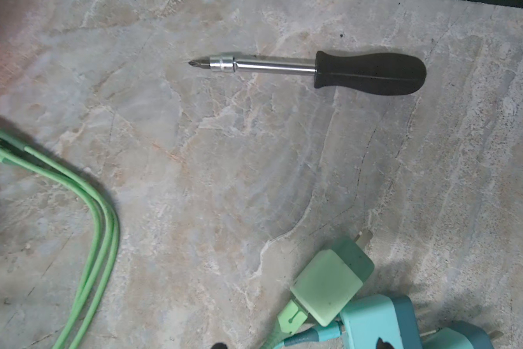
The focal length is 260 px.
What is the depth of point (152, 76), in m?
0.197
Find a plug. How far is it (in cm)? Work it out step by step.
Position in the image: (379, 316)
Edge pixels: (343, 344), (417, 326)
Size in the image = √((417 − 343)² + (344 − 326)²) = 76 px
True size ≈ 4.7 cm
Depth = focal length × true size ÷ size in the image = 260 × 4.7 ÷ 76 = 16.1 cm
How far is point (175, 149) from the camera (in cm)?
19.1
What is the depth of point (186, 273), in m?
0.179
